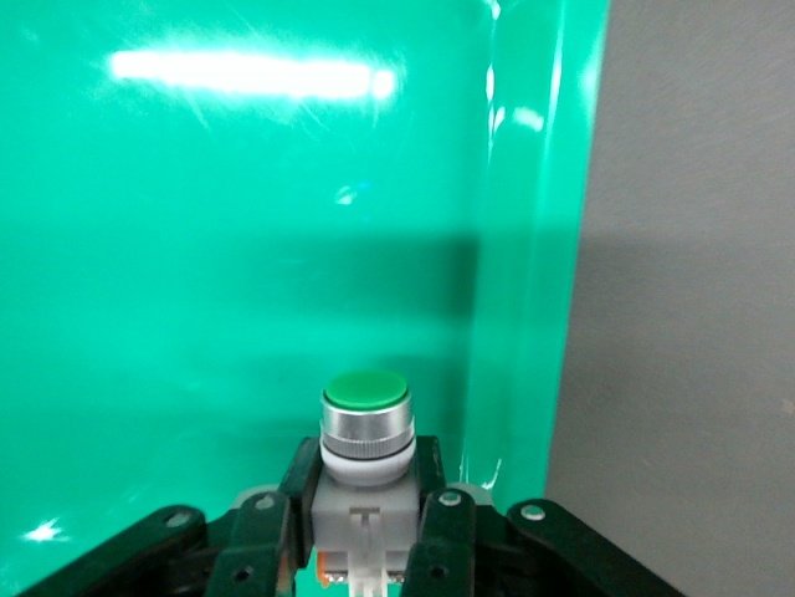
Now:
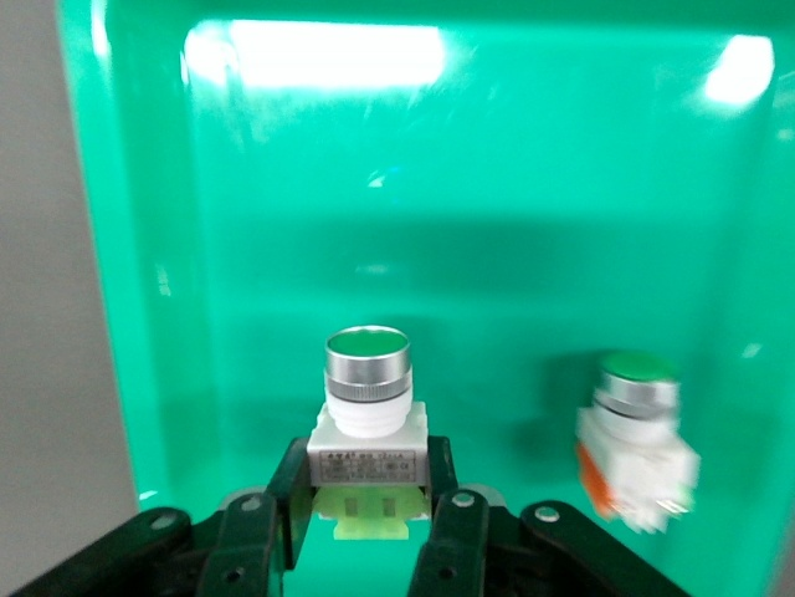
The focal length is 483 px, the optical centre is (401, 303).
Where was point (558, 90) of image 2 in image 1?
[244, 33]
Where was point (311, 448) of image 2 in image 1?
moved
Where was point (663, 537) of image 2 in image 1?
hidden
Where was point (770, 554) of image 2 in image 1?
hidden
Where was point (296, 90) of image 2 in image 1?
out of view
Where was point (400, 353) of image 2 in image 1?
moved
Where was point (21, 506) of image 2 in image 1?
out of view
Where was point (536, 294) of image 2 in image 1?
[254, 265]
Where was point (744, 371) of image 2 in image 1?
[486, 350]
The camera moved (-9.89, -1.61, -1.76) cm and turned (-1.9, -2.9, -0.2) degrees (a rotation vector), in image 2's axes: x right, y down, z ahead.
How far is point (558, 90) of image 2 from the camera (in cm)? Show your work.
Same point in image 1: (244, 33)
Lens distortion: small
Without the rotation = (244, 33) rotated by (1.9, 2.9, 0.2) degrees = (269, 15)
Parallax in x = 269 - 558 = -289 px
Pixels from centre = 269 - 401 = -132 px
Depth = (focal length * move right - pixels from centre * move ahead) / parallax = (483 * (-9.89) - (-132) * (-1.76)) / (-289) = (-4776.87 - 232.32) / (-289) = -5009.19 / (-289) = 17.3 cm
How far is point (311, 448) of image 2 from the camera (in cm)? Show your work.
Same point in image 1: it moved, so can't triangulate
Depth by eye: about 14.6 cm
